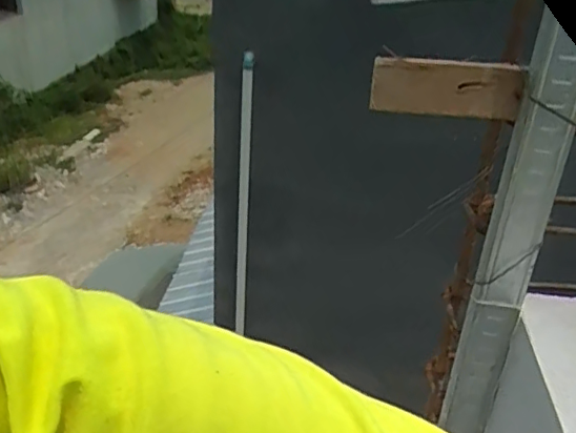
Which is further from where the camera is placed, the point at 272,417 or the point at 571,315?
the point at 571,315

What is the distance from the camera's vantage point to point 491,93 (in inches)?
16.21

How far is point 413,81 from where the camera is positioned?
40.7 centimetres

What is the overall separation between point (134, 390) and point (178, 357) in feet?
0.059

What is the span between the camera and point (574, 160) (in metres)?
0.538

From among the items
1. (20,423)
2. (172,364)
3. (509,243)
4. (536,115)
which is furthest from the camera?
(509,243)

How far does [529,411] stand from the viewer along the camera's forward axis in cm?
50.0

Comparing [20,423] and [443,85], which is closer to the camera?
[20,423]

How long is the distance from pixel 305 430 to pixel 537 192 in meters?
0.284

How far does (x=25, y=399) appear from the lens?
181 mm

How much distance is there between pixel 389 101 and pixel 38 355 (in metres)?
0.296

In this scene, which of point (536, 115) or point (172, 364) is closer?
point (172, 364)

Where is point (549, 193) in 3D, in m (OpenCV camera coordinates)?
(0.182, -0.016, 0.418)

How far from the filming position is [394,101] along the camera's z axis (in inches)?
16.26

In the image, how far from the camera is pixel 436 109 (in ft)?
1.364

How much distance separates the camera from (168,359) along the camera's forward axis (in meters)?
0.204

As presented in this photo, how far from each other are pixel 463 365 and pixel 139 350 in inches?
14.13

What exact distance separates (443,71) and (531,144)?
7.7 cm

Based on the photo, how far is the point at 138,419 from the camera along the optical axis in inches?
7.56

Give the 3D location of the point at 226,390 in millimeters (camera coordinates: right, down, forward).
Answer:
(-21, 60, 205)

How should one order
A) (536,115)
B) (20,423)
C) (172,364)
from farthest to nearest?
(536,115) → (172,364) → (20,423)

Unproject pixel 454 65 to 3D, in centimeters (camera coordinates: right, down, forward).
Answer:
(11.2, -10.2, 40.4)
